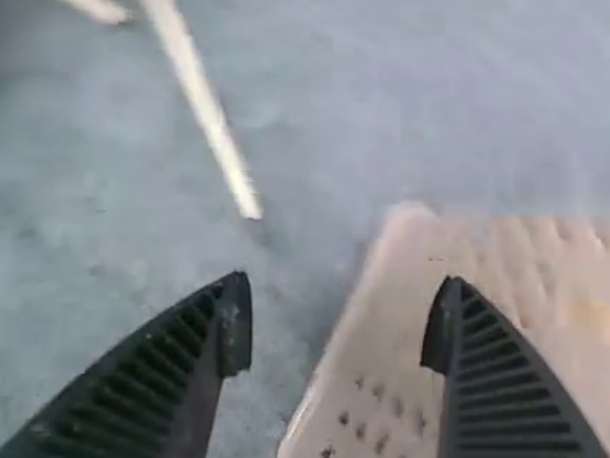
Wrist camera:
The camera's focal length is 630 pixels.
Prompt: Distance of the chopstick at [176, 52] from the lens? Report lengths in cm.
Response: 26.9

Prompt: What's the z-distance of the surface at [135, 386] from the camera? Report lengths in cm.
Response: 9.7

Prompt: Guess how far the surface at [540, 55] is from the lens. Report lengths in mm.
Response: 333

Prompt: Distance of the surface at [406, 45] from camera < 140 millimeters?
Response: no

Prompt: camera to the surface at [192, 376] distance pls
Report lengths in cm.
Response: 10.3

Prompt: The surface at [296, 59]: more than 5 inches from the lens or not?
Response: yes

